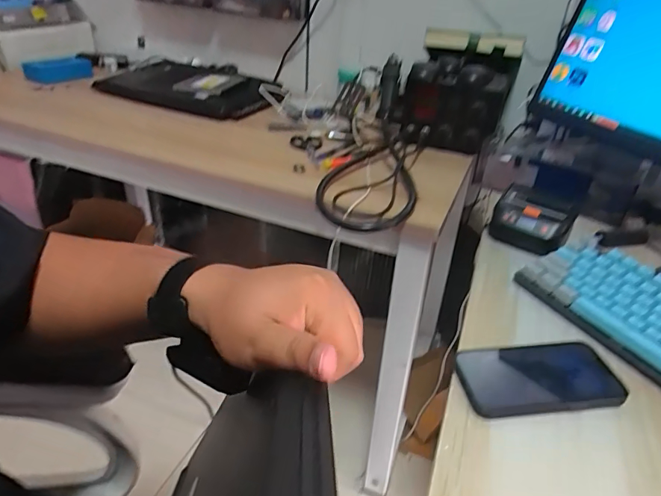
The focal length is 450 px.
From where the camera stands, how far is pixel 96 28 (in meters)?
1.369

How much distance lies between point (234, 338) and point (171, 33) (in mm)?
1208

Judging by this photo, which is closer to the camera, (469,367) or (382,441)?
(469,367)

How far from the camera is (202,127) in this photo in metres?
0.911

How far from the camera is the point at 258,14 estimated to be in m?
1.126

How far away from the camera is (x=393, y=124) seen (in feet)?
3.283

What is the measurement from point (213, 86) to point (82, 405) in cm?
75.1

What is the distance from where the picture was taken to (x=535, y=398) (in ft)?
1.273

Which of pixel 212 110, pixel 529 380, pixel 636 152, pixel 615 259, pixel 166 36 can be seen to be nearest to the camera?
pixel 529 380

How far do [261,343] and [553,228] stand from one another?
0.462 metres

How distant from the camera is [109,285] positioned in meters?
0.344

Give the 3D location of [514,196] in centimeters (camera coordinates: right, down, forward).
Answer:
(26.1, -7.3, 62.6)

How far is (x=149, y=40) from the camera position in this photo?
128.6 centimetres

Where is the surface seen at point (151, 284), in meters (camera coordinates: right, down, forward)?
(-0.125, 0.026, 0.323)

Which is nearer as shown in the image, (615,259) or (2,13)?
(615,259)

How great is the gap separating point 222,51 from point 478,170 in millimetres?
804

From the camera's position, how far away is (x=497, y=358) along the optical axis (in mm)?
427

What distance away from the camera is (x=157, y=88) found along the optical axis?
1.064m

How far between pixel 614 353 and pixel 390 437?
59.8 centimetres

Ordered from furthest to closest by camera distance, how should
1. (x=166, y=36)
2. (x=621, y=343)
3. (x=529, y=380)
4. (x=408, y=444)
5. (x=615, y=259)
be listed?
(x=166, y=36), (x=408, y=444), (x=615, y=259), (x=621, y=343), (x=529, y=380)

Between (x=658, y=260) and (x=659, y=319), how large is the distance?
6.67 inches

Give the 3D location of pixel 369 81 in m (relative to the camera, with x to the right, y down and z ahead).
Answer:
(0.087, -0.370, 0.998)

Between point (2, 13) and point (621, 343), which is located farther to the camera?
point (2, 13)
